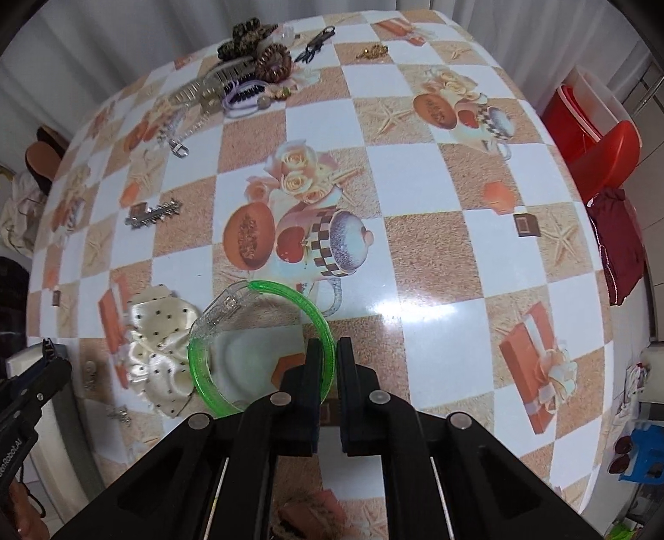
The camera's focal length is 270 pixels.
Q1. Which of the spot at (381, 485) and the spot at (352, 406) is at the front, depth-wise? Answer in a sentence.
A1. Between the spot at (381, 485) and the spot at (352, 406), the lens is nearest to the spot at (352, 406).

Q2. Is it the case that the spot at (451, 228) lies farther from the camera than the spot at (156, 394)? Write 1 for yes and 0 for no.
A2. 1

Q3. how far is the spot at (451, 228) from the spot at (440, 116) in real life
Give it in cm. Tell me briefly.
A3. Straight-line distance, the spot at (440, 116) to the spot at (451, 228): 11.7cm.

Q4. Less than 9cm between the lens and the spot at (330, 294)? Write 1 for yes and 0 for no.
A4. 0

